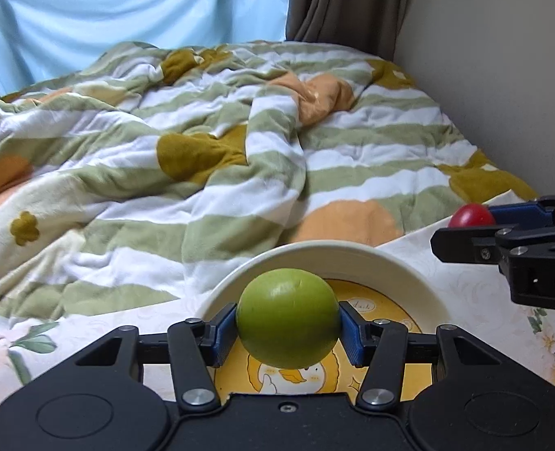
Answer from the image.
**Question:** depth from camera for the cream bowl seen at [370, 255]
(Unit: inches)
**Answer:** ~8.5 in

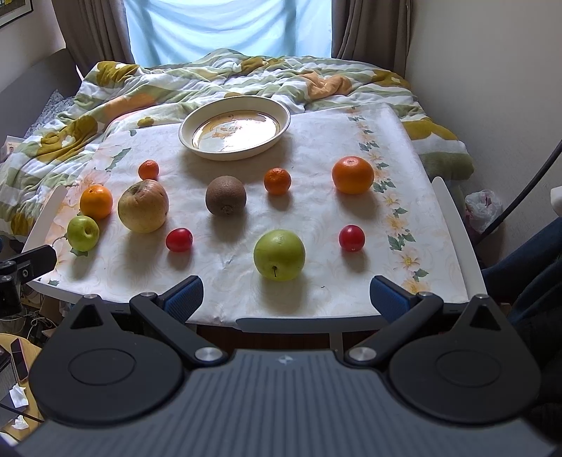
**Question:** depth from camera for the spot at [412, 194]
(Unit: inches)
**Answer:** ~13.8 in

